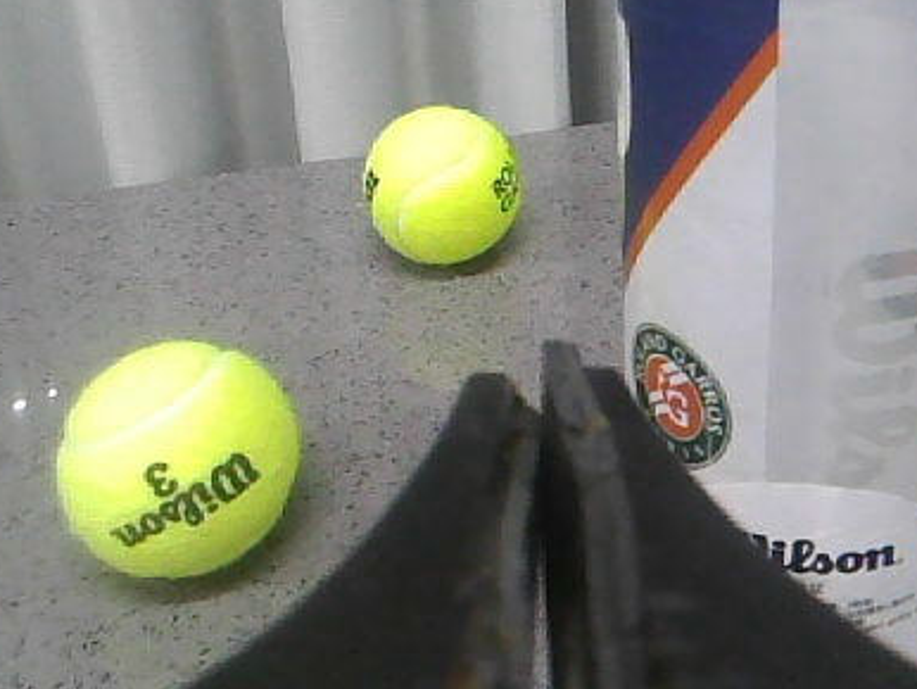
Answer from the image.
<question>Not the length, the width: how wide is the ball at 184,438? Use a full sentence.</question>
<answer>From the image, the width of the ball at 184,438 is estimated at 65 mm.</answer>
